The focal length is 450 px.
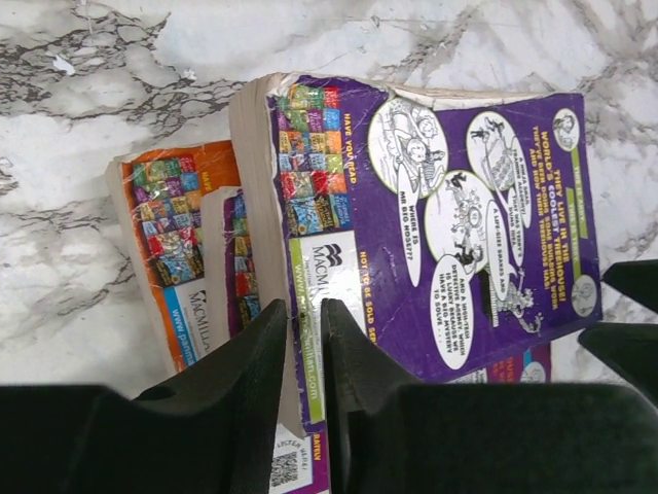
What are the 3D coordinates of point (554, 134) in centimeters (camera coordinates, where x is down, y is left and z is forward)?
(-6.0, -12.0, 23.7)

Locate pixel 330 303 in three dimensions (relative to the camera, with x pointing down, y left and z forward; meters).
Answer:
(0.019, 0.000, 0.153)

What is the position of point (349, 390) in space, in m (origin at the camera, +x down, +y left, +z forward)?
(0.023, -0.003, 0.072)

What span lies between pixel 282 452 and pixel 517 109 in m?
0.194

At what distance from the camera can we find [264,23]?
0.811 feet

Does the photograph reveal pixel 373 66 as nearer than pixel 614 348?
No

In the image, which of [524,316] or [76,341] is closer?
[76,341]

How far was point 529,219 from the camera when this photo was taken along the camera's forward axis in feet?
0.733

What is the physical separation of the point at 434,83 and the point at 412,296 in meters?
0.184

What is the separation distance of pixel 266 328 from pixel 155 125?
0.144 meters

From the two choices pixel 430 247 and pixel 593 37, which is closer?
pixel 430 247

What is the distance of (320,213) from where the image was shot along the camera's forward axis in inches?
6.44

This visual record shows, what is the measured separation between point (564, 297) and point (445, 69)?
0.578 feet

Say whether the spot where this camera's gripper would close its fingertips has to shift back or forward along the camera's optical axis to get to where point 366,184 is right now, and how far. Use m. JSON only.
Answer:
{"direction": "forward", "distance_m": 0.026}

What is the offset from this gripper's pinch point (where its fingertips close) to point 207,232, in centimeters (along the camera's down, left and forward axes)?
(-2.6, 4.2, 3.6)

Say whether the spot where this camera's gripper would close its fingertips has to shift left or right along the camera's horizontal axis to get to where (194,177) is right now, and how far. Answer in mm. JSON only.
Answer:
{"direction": "left", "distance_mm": 49}

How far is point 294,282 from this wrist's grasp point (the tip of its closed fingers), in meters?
0.012

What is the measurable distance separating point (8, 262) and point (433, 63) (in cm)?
27.5

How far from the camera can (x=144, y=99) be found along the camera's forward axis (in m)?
0.211

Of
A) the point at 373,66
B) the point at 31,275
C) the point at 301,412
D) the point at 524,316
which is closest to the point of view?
the point at 301,412

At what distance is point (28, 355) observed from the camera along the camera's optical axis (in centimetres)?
17.8

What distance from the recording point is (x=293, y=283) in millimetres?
158

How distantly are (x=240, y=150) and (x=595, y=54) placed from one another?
0.401m

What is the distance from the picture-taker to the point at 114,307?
196mm

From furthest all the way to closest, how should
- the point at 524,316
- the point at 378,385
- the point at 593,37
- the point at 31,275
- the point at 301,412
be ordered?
1. the point at 593,37
2. the point at 524,316
3. the point at 31,275
4. the point at 301,412
5. the point at 378,385

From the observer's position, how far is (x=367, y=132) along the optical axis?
175mm

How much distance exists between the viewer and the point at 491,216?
0.209 metres
